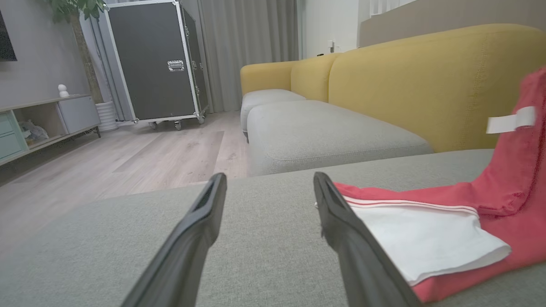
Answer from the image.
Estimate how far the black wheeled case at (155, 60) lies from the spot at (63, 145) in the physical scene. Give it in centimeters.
137.1

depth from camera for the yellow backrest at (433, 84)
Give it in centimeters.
74.3

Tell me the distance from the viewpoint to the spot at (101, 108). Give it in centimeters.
262.2

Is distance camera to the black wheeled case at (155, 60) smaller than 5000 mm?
yes

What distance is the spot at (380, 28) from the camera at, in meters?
1.500

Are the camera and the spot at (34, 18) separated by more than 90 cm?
yes

